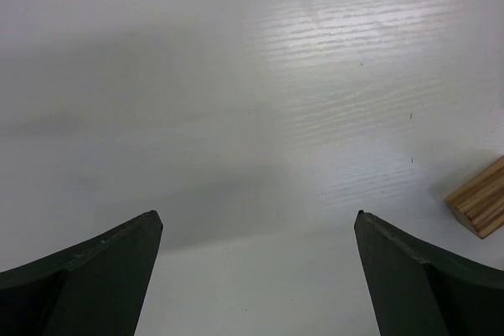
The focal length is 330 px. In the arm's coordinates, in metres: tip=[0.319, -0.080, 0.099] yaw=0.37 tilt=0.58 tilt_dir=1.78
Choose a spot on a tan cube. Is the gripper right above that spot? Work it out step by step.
Tan cube: pixel (494, 198)
Going straight down, the gripper lands at: (246, 165)
Error right in the picture ≈ 0.182 m
Error up in the picture ≈ -0.024 m
Picture right, in the arm's axes = (cos(yaw), sin(yaw)) = (cos(0.37), sin(0.37)) = (0.932, 0.362)
Picture up, in the arm's axes = (-sin(yaw), cos(yaw)) = (-0.362, 0.932)
Move = error right × picture right + error up × picture up = 0.182 × (0.932, 0.362) + (-0.024) × (-0.362, 0.932) = (0.178, 0.044) m
Goal = tip + move = (0.319, -0.080) + (0.178, 0.044) = (0.497, -0.036) m
Length of the move = √(0.178² + 0.044²) = 0.183 m
Lined up (within 0.02 m)? 0.183 ≥ 0.02, so no
